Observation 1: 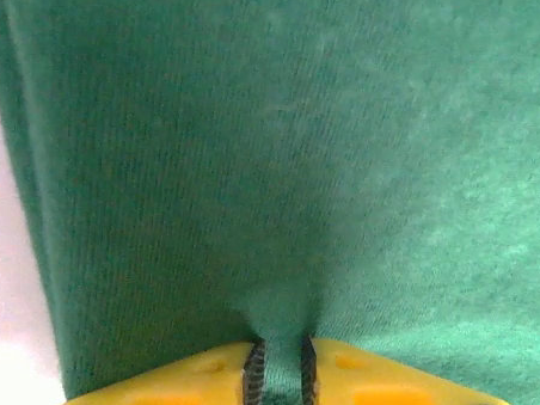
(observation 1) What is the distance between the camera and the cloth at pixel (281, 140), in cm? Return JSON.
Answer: {"result_cm": 7.7}
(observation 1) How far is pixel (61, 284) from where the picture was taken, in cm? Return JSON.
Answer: {"result_cm": 7.7}
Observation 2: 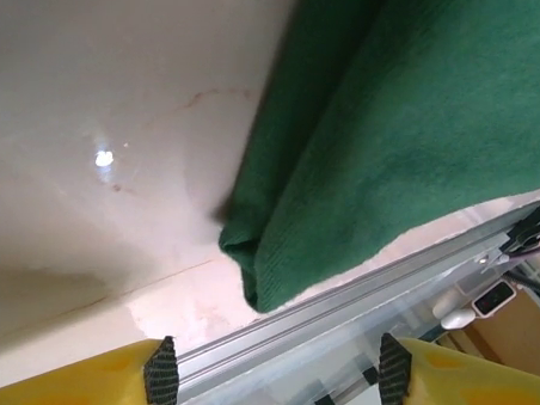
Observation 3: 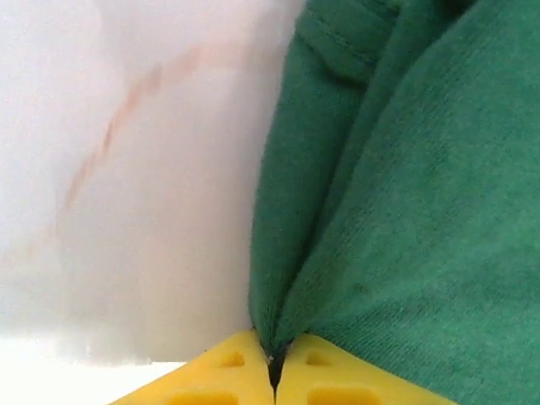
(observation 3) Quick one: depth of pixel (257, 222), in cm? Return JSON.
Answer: {"result_cm": 8.7}
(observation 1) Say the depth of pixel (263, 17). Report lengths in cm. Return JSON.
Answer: {"result_cm": 6.6}
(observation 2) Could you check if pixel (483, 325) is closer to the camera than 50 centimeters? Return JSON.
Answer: {"result": false}
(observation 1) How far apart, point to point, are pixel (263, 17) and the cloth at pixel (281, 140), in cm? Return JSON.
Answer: {"result_cm": 2.0}
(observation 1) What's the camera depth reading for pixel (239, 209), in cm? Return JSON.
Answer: {"result_cm": 8.1}
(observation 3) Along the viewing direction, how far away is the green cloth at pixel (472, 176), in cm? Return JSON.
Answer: {"result_cm": 8.4}
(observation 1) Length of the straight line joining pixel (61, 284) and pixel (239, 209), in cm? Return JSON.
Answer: {"result_cm": 3.2}
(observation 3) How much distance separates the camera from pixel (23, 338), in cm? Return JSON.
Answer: {"result_cm": 8.9}
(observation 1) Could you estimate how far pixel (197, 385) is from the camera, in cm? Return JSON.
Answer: {"result_cm": 7.3}
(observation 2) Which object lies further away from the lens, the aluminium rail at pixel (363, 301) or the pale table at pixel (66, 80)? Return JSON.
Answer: {"result": "aluminium rail"}
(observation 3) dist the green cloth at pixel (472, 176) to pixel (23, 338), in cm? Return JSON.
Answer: {"result_cm": 8.9}
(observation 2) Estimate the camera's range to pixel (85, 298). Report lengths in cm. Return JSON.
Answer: {"result_cm": 8.4}
